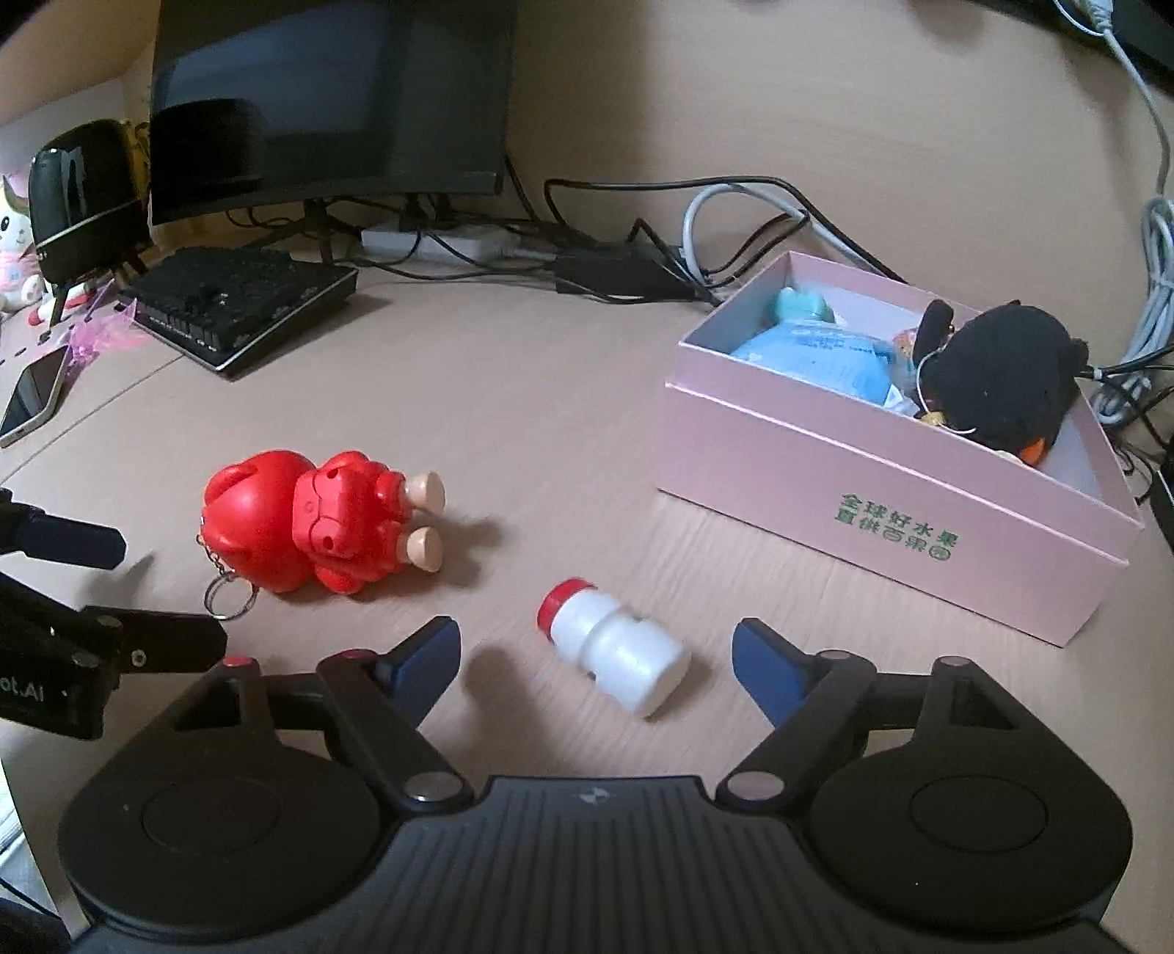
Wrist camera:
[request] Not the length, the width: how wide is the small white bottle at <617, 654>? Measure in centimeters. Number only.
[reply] 2.1
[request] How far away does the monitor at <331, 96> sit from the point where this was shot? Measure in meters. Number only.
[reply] 0.336
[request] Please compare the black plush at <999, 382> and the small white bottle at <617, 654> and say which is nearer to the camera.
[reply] small white bottle
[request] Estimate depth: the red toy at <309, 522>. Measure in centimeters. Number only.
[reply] 15.2
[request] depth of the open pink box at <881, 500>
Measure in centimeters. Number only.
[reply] 17.3
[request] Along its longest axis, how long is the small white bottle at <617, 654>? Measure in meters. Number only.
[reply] 0.045
